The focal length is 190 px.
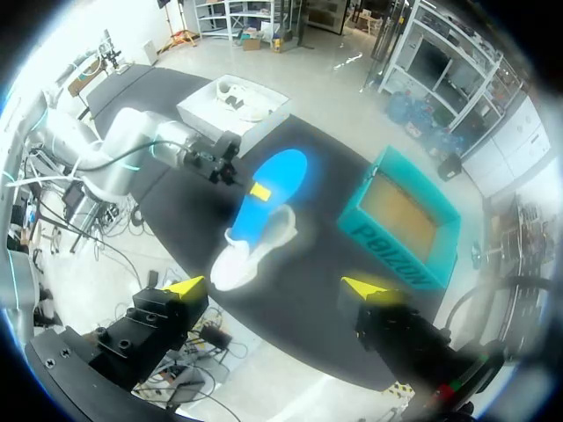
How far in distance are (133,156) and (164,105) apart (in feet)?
2.292

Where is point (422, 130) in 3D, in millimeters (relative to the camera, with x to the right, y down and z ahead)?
(1785, -1007, 1560)

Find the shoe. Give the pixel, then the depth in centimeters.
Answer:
[243, 259], 42.1 centimeters

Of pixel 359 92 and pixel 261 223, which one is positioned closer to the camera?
pixel 261 223

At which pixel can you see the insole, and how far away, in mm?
(276, 176), 373 mm

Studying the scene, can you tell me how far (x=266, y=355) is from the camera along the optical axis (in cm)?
95.4

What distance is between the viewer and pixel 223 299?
1.571ft

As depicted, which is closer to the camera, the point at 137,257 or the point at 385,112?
the point at 137,257

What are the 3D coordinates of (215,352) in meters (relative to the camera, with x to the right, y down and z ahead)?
(-0.394, 0.905, 0.905)

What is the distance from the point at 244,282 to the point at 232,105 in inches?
26.33

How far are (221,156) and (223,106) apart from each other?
0.515 m

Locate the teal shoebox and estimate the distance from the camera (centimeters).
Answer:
[386,236], 40.3 centimeters

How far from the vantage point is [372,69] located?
6.567 ft

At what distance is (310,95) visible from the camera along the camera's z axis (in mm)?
1922

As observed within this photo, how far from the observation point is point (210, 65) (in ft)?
7.349

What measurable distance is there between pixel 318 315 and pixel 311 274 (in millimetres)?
125

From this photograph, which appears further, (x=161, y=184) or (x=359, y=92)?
(x=359, y=92)

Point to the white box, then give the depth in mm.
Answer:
[211,113], 687 mm

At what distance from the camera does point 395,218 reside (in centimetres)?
55.7

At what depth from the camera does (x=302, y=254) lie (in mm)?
527

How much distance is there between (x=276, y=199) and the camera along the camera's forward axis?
37.3 cm
